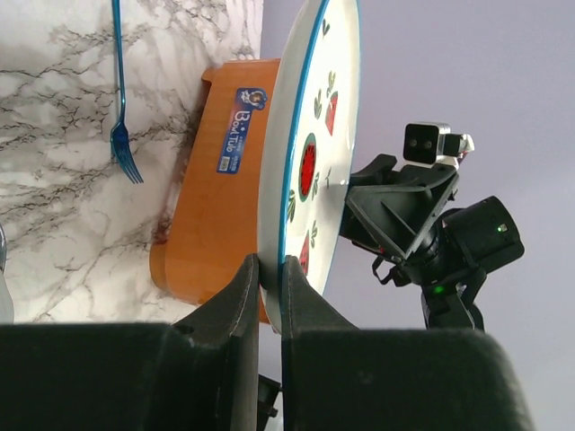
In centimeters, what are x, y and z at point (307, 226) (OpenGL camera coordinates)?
(1.2, -0.5, -23.3)

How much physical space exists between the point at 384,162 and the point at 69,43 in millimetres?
298

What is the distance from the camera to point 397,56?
2.261ft

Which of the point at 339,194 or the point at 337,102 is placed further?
the point at 339,194

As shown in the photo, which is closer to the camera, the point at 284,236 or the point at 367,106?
the point at 284,236

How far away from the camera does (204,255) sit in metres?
0.395

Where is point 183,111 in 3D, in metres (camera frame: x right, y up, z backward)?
(-0.137, 0.139, -0.452)

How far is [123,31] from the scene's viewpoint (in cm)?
33.0

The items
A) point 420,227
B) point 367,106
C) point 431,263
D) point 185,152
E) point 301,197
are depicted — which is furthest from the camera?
point 367,106

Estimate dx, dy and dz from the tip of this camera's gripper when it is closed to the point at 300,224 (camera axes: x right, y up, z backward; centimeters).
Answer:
(1.3, 1.6, -6.7)

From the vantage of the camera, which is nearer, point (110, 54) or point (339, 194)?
point (339, 194)

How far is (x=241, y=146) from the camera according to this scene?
16.57 inches

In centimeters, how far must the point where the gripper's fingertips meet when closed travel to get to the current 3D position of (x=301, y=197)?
6.6

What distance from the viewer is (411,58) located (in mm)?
685

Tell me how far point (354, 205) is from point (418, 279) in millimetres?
178

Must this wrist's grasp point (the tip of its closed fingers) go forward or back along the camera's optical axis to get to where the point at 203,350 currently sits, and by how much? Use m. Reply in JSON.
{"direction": "back", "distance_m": 0.105}

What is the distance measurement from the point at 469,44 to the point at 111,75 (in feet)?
2.096

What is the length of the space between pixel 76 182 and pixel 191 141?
0.203 m

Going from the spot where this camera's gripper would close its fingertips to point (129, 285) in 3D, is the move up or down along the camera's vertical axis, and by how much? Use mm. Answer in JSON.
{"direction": "down", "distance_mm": 55}

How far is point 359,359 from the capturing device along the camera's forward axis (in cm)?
3.2

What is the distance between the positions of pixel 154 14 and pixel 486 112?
0.602 meters

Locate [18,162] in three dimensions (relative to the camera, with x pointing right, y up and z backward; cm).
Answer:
(-19.3, 4.0, -24.7)

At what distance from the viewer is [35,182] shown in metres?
0.261

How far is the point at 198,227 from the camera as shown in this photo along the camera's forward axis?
0.404m

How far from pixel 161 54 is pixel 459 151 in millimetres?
337

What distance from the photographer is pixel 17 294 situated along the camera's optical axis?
259mm

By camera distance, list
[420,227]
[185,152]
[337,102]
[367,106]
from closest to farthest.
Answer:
1. [337,102]
2. [420,227]
3. [185,152]
4. [367,106]
